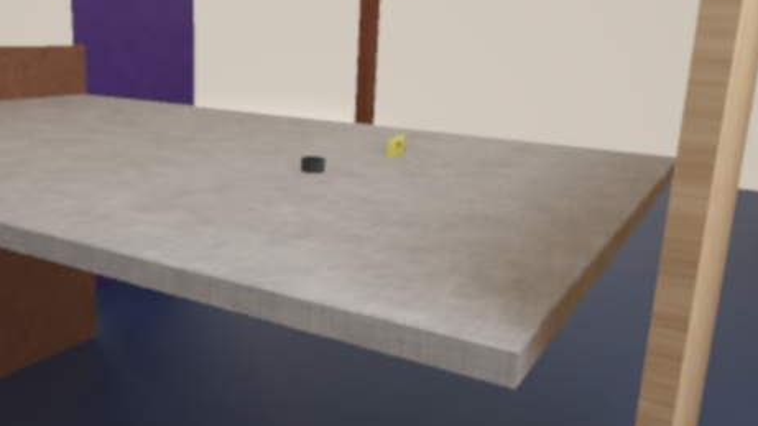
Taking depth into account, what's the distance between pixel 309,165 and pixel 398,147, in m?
0.219
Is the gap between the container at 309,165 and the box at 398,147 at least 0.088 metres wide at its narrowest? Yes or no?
Yes.
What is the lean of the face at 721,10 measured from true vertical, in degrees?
0
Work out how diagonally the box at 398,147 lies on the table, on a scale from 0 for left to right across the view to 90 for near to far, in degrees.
77
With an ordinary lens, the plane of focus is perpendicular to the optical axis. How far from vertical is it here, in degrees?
14
